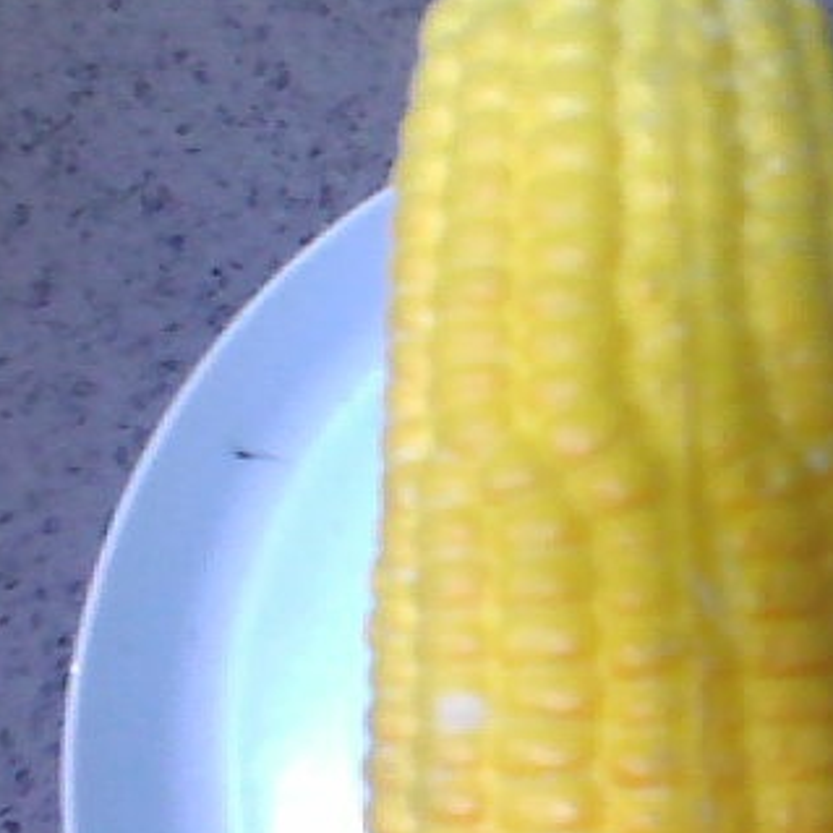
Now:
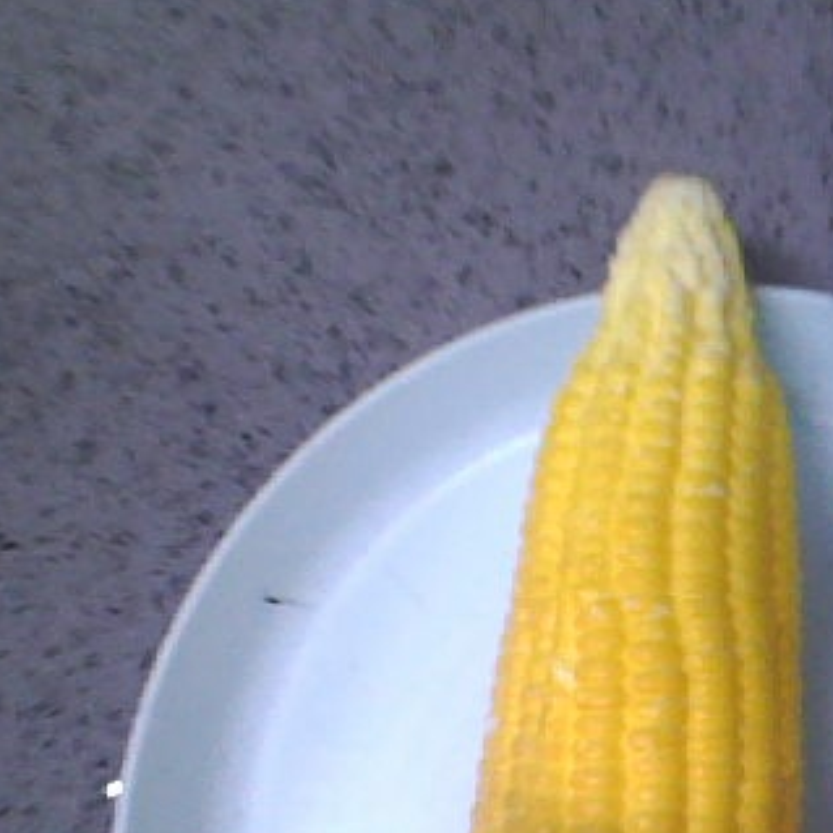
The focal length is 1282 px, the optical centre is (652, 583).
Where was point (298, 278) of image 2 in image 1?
[275, 92]
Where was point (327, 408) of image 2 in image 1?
[304, 237]
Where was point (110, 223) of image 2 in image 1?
[61, 39]
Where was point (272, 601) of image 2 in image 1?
[244, 456]
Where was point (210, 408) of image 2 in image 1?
[177, 241]
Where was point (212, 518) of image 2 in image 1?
[179, 364]
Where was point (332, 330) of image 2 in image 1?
[312, 150]
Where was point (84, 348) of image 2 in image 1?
[41, 178]
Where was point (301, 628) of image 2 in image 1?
[278, 486]
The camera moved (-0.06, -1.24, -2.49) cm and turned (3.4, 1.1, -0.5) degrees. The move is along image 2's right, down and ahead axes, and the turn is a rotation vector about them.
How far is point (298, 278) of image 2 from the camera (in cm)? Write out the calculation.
In image 1: (275, 92)
Lens distortion: small
With the camera's turn undone = (275, 92) rotated by (-3.4, -1.1, 0.5) degrees = (260, 172)
Shift in y = 172 - 278 = -106 px
Pixels from centre = 172 - 583 = -411 px
Depth = (focal length * move down - pixels from centre * move ahead) / shift = (1282 * (-1.24) - (-411) * (-2.49)) / (-106) = (-1589.68 - 1023.39) / (-106) = -2613.07 / (-106) = 24.7 cm
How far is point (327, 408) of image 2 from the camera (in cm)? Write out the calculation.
In image 1: (304, 237)
Lens distortion: small
With the camera's turn undone = (304, 237) rotated by (-3.4, -1.1, 0.5) degrees = (285, 313)
Shift in y = 313 - 408 = -95 px
Pixels from centre = 313 - 583 = -270 px
Depth = (focal length * move down - pixels from centre * move ahead) / shift = (1282 * (-1.24) - (-270) * (-2.49)) / (-95) = (-1589.68 - 672.3) / (-95) = -2261.98 / (-95) = 23.8 cm
